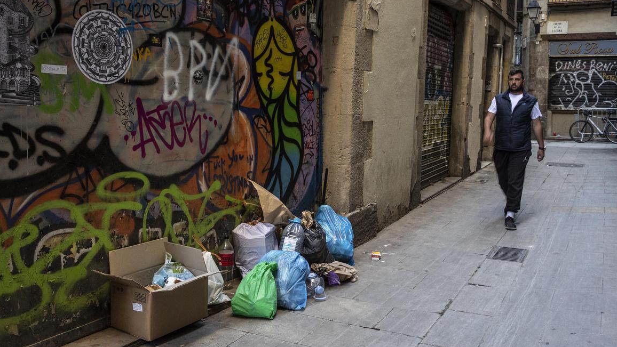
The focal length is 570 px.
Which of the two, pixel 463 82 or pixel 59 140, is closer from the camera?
pixel 59 140

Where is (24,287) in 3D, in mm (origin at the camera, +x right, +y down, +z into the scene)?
(-1604, 642, 3224)

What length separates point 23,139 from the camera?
318 cm

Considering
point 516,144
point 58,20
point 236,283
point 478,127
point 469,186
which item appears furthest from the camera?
point 478,127

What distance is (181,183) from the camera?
14.0 feet

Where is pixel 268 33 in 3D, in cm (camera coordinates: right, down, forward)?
(-36, -125, 511)

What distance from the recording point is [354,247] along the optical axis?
243 inches

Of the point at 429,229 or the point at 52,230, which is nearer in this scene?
the point at 52,230

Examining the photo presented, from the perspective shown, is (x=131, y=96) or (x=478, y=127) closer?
(x=131, y=96)

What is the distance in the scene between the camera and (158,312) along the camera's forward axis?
355 centimetres

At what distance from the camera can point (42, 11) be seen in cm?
323

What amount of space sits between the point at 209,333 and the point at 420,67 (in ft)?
17.9

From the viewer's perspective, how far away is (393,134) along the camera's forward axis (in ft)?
23.7

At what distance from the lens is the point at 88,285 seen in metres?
3.61

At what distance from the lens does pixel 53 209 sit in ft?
11.0

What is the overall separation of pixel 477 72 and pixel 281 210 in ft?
26.1

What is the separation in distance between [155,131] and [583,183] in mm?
8672

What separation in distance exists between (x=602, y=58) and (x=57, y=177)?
23137 millimetres

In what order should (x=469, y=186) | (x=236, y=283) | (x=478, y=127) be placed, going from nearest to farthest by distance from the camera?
(x=236, y=283) < (x=469, y=186) < (x=478, y=127)

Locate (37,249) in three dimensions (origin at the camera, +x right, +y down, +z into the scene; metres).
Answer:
(-1.56, 0.44, 3.27)

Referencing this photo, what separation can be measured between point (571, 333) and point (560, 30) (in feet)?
70.5

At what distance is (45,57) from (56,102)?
0.26 metres

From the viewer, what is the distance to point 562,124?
2257 centimetres
